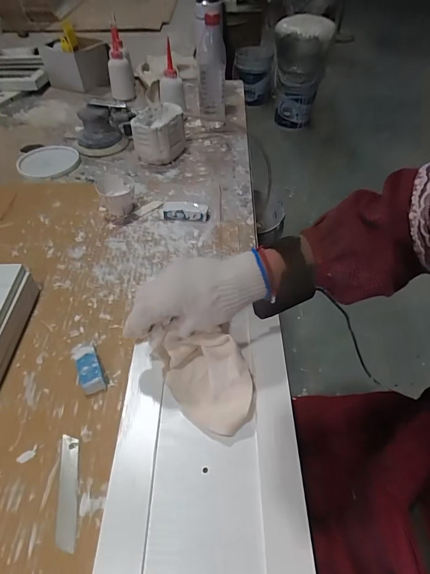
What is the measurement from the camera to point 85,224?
23.76 inches

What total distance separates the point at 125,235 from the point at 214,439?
1.173ft

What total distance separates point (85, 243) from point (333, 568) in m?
0.533

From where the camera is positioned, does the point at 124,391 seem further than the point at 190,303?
Yes

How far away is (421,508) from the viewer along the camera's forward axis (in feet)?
0.950

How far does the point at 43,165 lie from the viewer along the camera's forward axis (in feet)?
2.410

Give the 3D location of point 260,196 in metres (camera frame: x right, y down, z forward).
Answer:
(0.199, -0.392, 1.543)

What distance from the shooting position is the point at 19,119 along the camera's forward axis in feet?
3.009

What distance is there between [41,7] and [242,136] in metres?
1.339

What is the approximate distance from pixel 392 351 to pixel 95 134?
3.976 feet

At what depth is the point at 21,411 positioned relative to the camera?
0.386 m

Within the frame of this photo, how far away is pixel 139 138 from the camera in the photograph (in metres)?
0.710

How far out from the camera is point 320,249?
0.347 meters

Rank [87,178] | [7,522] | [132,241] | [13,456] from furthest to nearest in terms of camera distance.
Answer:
[87,178], [132,241], [13,456], [7,522]

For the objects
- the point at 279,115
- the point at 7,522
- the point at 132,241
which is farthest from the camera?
the point at 279,115

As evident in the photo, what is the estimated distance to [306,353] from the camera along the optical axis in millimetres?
1321

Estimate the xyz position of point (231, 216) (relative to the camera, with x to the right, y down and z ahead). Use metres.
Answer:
(0.028, -0.124, 0.626)

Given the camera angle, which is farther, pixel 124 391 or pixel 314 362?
pixel 314 362

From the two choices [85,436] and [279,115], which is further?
[279,115]

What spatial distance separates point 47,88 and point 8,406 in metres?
0.992

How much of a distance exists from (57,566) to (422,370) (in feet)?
4.374

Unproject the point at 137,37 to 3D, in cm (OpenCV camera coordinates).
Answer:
(-34.3, -110.4, 157.6)

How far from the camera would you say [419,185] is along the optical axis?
1.022 feet
